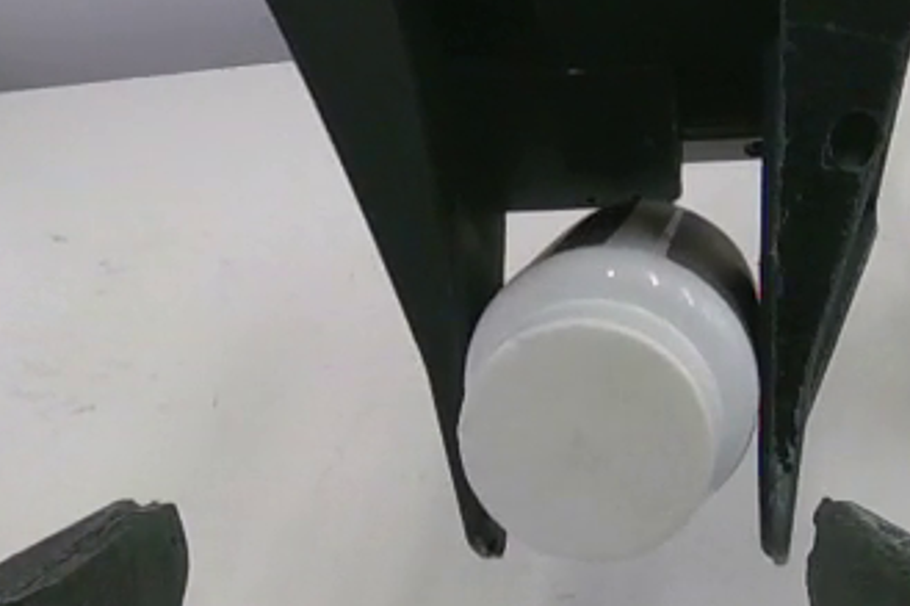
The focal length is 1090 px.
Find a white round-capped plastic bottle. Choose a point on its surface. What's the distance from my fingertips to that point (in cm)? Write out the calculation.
Where the fingertips would meet: pixel (488, 530), depth ≈ 14.9 cm
White round-capped plastic bottle: pixel (612, 361), depth ≈ 16.0 cm
Ahead = object depth - fingertip depth = 16.0 - 14.9 = 1.1 cm
Right of the fingertips ≈ 1.8 cm
Down from the fingertips ≈ -2.3 cm
Straight-line distance = √(ahead² + right² + down²) = √(1.1² + 1.8² + (-2.3)²) = 3.1 cm
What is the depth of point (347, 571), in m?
0.408
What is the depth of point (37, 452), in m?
0.494
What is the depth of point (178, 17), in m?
0.739
